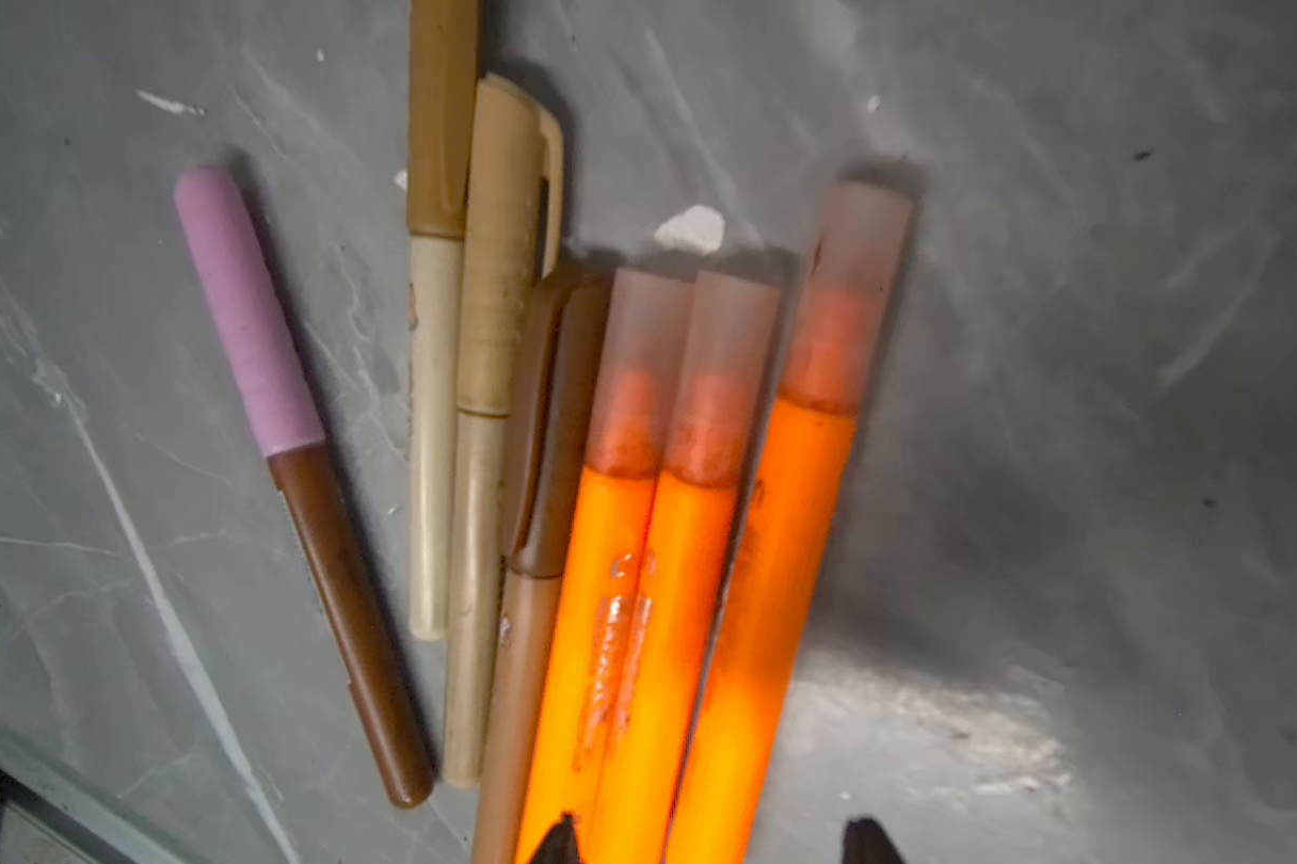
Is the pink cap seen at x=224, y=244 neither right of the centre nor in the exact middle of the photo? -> yes
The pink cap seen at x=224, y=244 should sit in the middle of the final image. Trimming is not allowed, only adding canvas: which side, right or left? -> left
